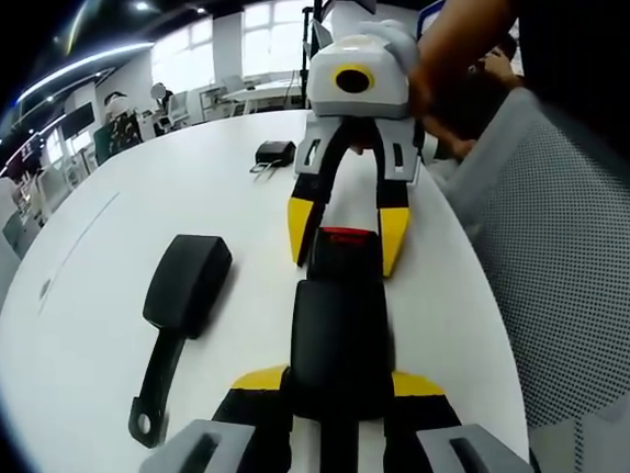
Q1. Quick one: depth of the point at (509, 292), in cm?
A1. 14.5

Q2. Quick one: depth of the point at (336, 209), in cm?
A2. 22.7

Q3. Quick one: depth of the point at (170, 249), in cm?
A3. 14.9

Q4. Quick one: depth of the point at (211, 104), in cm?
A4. 360.4

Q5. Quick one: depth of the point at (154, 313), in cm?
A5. 12.2

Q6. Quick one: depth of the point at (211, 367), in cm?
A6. 11.7

